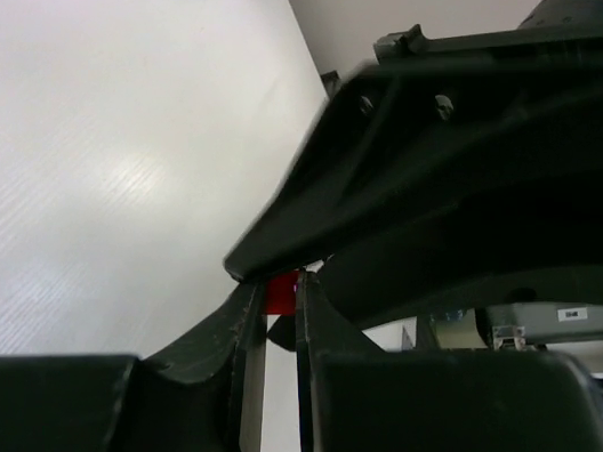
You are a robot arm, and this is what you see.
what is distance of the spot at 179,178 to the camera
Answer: 41.6cm
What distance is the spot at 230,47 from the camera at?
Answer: 54.5cm
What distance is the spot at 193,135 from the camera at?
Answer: 44.6cm
